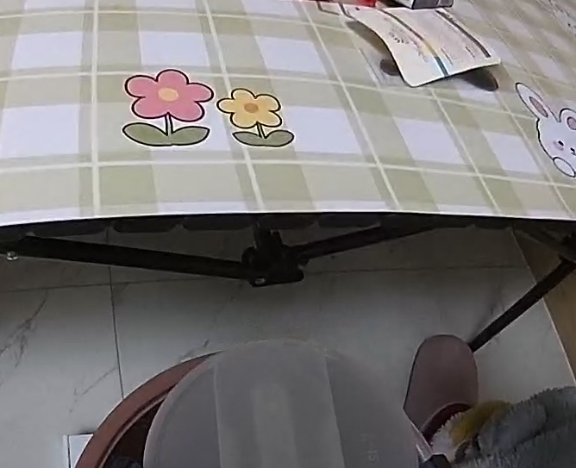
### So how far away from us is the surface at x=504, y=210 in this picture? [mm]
~270 millimeters

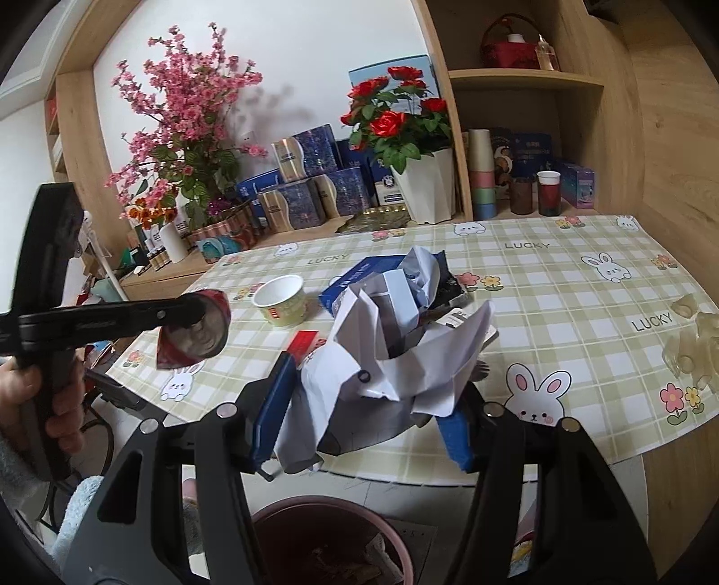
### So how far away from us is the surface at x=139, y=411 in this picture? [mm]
~798 millimeters

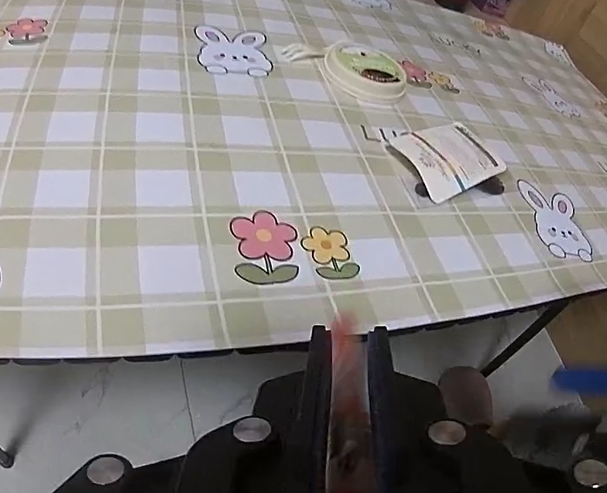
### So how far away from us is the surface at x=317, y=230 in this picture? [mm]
~310 millimeters

